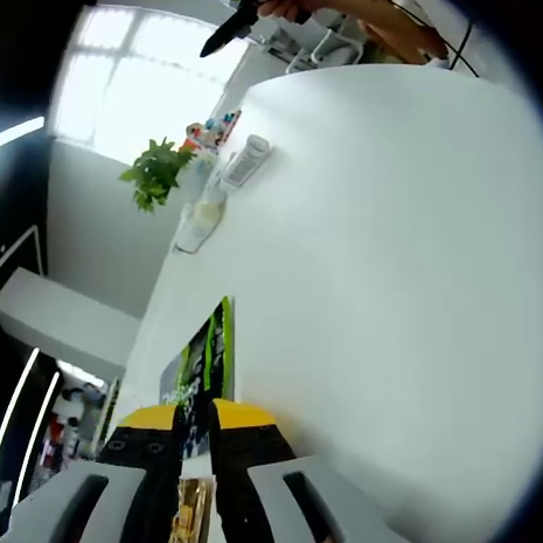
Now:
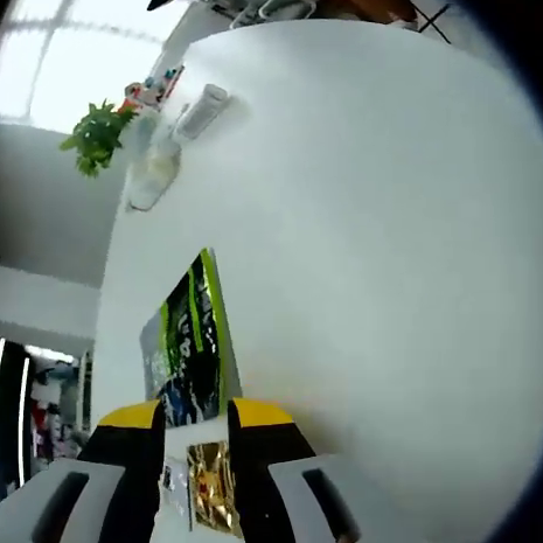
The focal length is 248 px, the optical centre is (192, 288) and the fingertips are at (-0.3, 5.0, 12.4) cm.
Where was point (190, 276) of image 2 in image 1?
[211, 321]
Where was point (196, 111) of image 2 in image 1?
[241, 161]
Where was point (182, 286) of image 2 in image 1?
[203, 331]
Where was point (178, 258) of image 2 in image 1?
[205, 303]
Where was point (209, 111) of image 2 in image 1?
[252, 162]
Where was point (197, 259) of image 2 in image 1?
[219, 306]
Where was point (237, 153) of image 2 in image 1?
[272, 204]
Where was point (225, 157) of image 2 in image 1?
[264, 208]
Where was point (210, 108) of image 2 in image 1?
[253, 159]
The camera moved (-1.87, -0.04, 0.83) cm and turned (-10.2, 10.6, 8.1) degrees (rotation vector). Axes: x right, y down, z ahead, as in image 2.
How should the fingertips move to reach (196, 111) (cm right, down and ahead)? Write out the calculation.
Match in image 1: (241, 161)
Lens distortion: too large to triangulate
Estimated depth ≈ 22.5 cm
Right of the camera ≈ 0.5 cm
Down from the camera ≈ -19.8 cm
Offset = (right, down, depth) − fingertips = (0.5, -19.8, 22.5) − (-0.3, 5.0, 12.4) = (0.8, -24.8, 10.1) cm
Between the fingers? no
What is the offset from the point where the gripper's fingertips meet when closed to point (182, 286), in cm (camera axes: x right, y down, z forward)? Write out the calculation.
Match in image 1: (203, 331)
Lens distortion: small
Corrected for the turn = (203, 331) rotated by (10.2, -10.6, -8.1) degrees = (160, 288)
Shift in x = 160 − 182 = -22 px
Pixels from centre = 160 − 192 = -32 px
Depth = (focal length × move right − pixels from centre × move ahead) ÷ shift = (248 × (-1.87) − (-32) × 0.83) ÷ (-22) = (-463.76 − (-26.56)) ÷ (-22) = -437.2 ÷ (-22) = 19.9 cm
Right of the camera = (x − centre x) × depth ÷ focal length = (182 − 192) × 19.9 ÷ 248 = -0.8 cm
Down from the camera = (y − centre y) × depth ÷ focal length = (286 − 288) × 19.9 ÷ 248 = -0.2 cm
Offset = (right, down, depth) − fingertips = (-0.8, -0.2, 19.9) − (-0.3, 5.0, 12.4) = (-0.5, -5.2, 7.5) cm
Between the fingers? no
